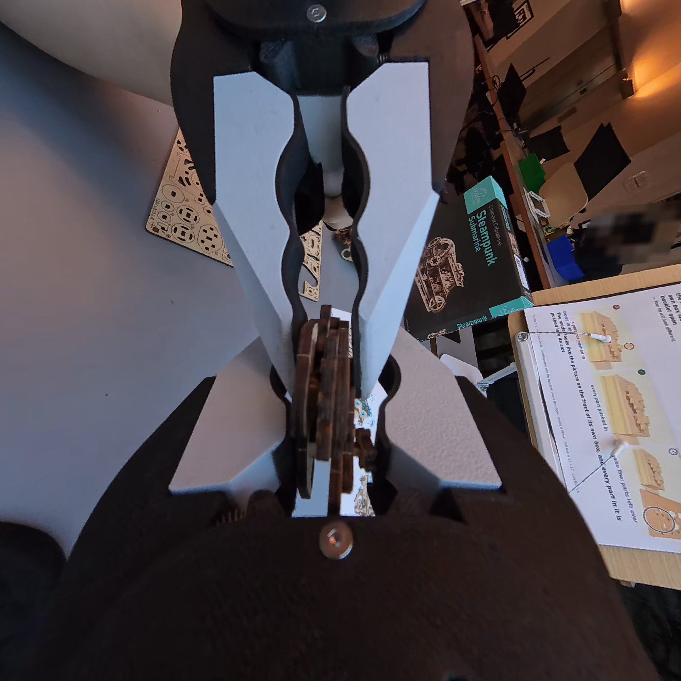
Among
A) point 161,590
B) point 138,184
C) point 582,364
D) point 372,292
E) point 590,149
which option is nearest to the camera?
point 161,590

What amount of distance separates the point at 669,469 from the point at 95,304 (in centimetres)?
55.1

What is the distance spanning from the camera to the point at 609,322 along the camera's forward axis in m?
0.366

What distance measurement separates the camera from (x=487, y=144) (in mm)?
2199

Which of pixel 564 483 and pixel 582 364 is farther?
pixel 582 364

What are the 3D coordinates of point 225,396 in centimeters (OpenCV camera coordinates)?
(-3.4, 1.7, 8.5)

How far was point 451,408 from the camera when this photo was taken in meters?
0.081

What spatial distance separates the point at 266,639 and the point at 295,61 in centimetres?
14.3

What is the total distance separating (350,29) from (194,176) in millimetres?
257

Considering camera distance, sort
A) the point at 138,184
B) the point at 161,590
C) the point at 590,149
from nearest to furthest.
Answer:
the point at 161,590, the point at 138,184, the point at 590,149

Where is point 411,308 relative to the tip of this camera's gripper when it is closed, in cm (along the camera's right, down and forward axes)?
(11.5, -3.7, 30.2)

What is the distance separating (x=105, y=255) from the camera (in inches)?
8.56

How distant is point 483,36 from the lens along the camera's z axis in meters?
3.082

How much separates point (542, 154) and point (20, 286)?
3309mm

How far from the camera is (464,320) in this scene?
0.382 meters

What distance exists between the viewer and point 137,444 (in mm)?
200

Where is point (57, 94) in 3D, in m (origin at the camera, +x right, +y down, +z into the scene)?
(-0.223, -0.193, 0.225)

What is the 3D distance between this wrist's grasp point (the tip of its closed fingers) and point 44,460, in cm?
19.4

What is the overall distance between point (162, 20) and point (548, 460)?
0.509m

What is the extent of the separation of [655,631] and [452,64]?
19.586 feet

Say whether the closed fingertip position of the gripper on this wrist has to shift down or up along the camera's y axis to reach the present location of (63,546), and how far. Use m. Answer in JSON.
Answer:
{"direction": "down", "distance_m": 0.133}

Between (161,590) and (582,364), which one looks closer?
(161,590)

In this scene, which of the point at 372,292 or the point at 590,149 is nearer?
the point at 372,292

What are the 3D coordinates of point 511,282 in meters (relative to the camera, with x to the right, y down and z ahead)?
(0.205, -0.069, 0.343)

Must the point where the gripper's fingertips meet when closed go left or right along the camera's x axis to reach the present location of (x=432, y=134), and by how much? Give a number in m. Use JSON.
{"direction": "right", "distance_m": 0.028}

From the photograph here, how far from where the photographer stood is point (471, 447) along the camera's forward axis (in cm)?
7.1

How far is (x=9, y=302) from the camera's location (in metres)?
0.177
